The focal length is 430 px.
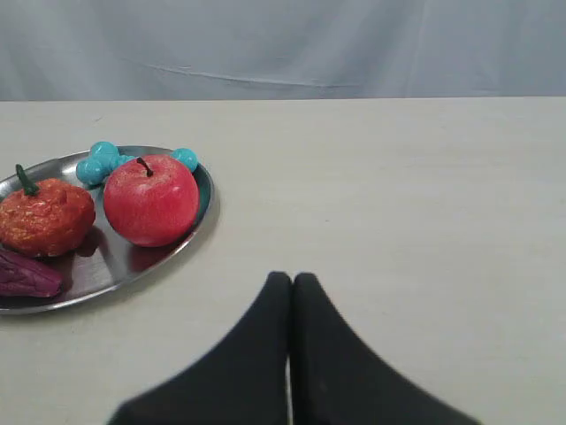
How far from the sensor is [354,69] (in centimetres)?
102.8

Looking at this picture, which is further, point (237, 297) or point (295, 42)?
point (295, 42)

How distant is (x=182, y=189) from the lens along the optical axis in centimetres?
38.7

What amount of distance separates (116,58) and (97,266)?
81.4 cm

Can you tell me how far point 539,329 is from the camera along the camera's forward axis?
309mm

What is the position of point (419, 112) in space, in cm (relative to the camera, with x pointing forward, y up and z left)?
(61.3, 11.5, -19.3)

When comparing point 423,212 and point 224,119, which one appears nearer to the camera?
point 423,212

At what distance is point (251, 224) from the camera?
16.95 inches

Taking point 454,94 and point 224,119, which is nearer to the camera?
point 224,119

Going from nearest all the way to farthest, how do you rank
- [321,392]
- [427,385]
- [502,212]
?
[321,392], [427,385], [502,212]

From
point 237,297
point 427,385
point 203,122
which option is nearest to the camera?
point 427,385

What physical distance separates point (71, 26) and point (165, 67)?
22.7 cm

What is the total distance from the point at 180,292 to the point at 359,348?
0.303 metres

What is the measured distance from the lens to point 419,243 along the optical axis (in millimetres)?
391

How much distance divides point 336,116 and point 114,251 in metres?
0.359

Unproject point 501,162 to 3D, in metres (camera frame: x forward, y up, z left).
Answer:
(0.492, 0.036, -0.246)

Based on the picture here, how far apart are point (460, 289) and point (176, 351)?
0.221 meters

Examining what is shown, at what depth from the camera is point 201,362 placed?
72 mm

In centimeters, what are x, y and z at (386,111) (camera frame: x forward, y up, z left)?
(62.6, 12.0, -15.1)

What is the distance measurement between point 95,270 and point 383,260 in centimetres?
25.3

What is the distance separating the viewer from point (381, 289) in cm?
34.9

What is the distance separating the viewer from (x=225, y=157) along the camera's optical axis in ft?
1.794

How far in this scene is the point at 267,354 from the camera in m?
0.075
